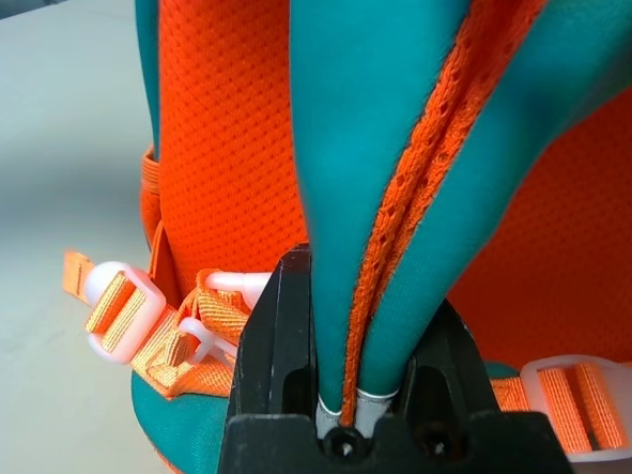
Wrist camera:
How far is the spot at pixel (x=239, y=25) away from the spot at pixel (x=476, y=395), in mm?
104mm

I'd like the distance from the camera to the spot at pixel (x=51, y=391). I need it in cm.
20.6cm

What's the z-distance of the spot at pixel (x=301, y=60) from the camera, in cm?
7.4cm

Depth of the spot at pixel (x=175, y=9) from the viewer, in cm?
11.4cm

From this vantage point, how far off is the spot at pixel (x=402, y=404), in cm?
8.2cm

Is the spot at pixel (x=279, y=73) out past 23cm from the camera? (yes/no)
No

